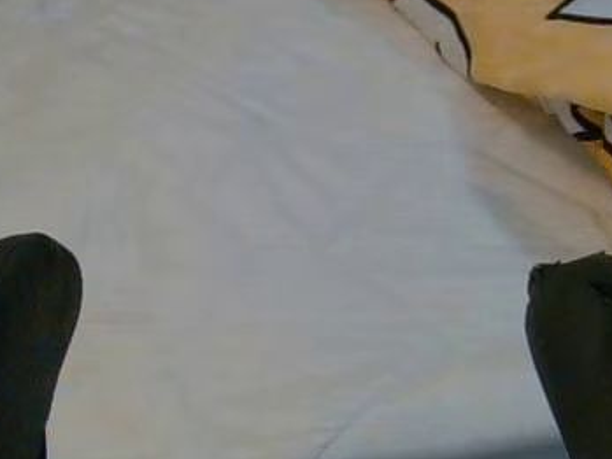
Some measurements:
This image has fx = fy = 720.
the camera and pixel (225, 98) more than 0.9 meters apart?
No
Of pixel (365, 267) and pixel (23, 139), which sits deeper in the scene?
Pixel (23, 139)
Range to pixel (583, 240)?
0.36 meters
How far does pixel (258, 309) lie from the point of view of this shot?
0.39 meters
Find the depth of pixel (458, 235).
0.39 meters
Roughly how far is pixel (458, 235) from pixel (23, 139) in the actual scene?
0.39 meters
How much distance separates the camera from pixel (260, 163)?
0.48 meters
